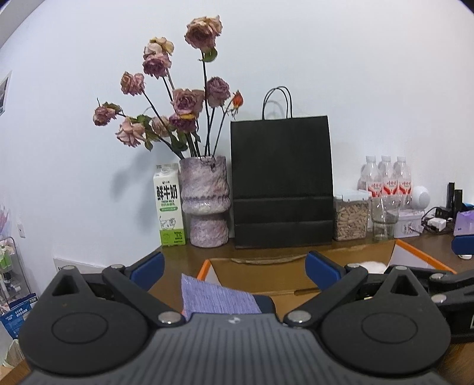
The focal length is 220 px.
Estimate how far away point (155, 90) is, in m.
0.665
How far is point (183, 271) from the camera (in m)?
0.452
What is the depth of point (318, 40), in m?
0.559
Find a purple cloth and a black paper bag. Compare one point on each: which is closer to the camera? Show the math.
Purple cloth: pixel (201, 297), depth ≈ 22.2 cm
Black paper bag: pixel (282, 167), depth ≈ 53.9 cm
Comparison: 22.2 < 53.9
Closer to the camera: purple cloth
